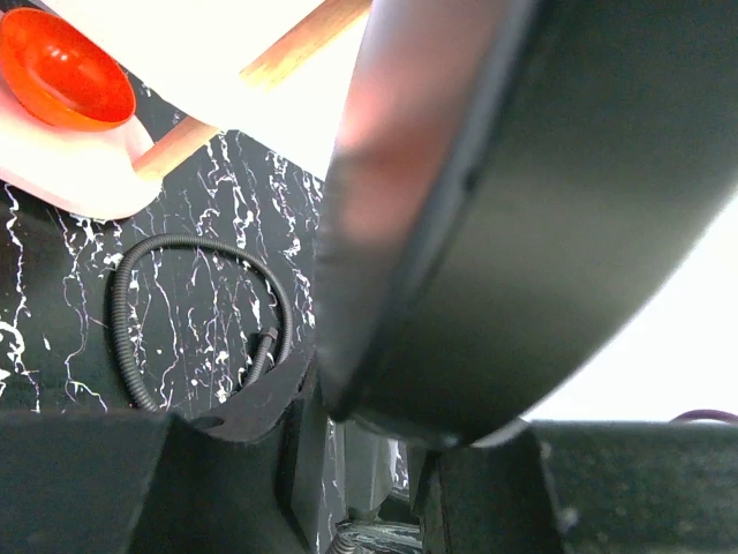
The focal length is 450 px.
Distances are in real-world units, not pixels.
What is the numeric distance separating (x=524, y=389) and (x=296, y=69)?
0.425 metres

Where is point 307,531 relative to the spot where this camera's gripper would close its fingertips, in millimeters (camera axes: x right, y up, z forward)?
(-11, -33, -56)

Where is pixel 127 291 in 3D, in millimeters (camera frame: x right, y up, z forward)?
(-239, -10, 439)

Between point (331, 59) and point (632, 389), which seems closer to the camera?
point (331, 59)

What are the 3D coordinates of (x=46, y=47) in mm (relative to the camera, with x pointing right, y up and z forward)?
(-290, 208, 398)

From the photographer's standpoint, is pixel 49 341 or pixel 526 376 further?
pixel 49 341

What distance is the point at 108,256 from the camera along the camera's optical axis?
1.466 feet

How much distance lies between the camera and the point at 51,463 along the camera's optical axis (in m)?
0.032

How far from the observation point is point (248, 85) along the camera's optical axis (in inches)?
16.54

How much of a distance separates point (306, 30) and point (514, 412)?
413 mm

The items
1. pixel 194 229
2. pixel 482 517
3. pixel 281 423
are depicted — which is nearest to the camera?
pixel 482 517

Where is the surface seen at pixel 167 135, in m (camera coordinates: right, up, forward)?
(-0.211, 0.151, 0.464)

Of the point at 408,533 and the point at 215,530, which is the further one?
the point at 408,533

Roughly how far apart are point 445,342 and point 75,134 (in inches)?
20.00

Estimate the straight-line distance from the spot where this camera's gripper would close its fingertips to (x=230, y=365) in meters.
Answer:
0.413

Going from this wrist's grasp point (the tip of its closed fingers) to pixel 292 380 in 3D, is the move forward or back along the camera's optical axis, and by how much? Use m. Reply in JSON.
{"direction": "back", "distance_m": 0.051}

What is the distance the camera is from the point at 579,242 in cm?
5.0

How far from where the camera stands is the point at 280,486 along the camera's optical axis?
0.066 metres

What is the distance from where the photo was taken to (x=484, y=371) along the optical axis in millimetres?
62

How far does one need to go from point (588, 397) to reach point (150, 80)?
83.3cm

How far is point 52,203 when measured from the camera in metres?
0.405

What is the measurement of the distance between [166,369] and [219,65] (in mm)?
293

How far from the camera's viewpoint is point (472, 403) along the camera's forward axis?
0.066m

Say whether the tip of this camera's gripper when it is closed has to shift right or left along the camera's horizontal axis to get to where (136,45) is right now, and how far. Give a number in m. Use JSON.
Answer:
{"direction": "left", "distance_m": 0.162}

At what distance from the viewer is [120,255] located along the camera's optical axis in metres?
0.460

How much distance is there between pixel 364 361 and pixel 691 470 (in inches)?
1.69

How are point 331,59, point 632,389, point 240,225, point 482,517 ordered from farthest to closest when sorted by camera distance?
point 632,389
point 331,59
point 240,225
point 482,517
